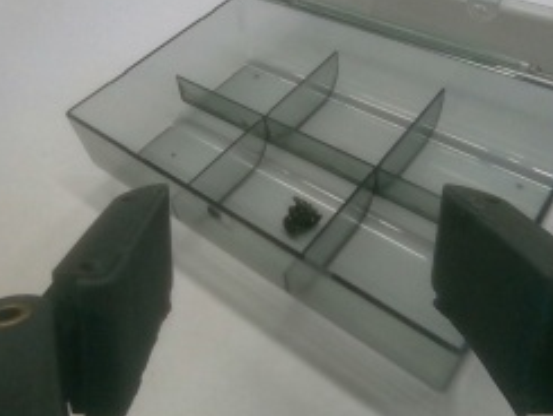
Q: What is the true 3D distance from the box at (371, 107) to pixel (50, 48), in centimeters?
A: roughly 22.4cm
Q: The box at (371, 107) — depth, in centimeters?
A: Close to 25.8cm.
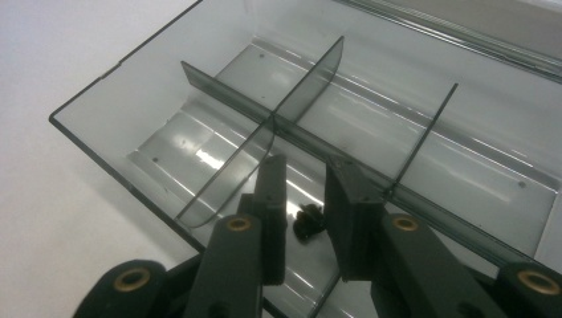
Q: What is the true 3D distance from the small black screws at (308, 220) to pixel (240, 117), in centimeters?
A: roughly 6.9cm
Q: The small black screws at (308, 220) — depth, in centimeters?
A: Close to 12.4cm.
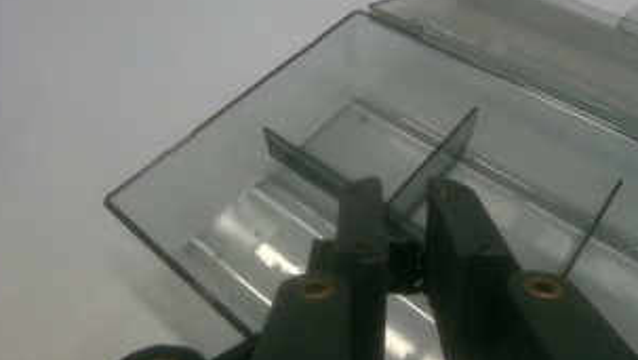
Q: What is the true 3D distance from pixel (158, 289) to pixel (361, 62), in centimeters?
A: roughly 12.7cm
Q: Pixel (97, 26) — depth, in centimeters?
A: Close to 28.0cm.
